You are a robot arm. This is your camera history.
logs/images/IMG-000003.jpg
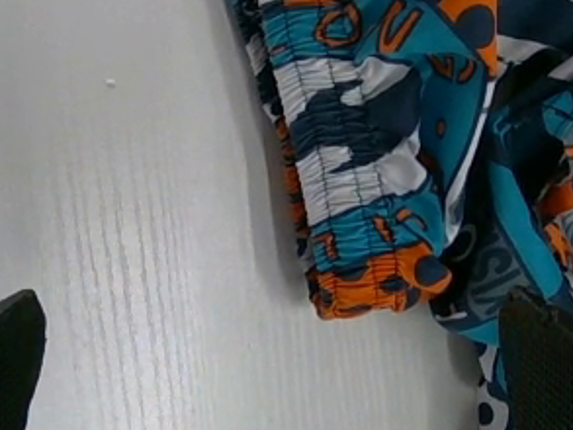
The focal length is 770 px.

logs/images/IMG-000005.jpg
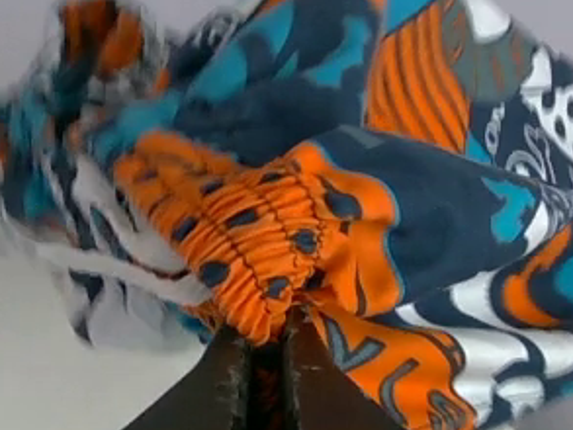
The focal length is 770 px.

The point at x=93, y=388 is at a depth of 0.647 metres.
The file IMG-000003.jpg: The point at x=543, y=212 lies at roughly 0.267 metres from the camera.
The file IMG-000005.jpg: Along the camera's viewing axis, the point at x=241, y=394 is 0.097 metres out.
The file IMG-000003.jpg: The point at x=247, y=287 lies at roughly 0.275 metres from the camera.
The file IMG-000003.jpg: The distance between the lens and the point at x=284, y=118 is 0.262 metres.
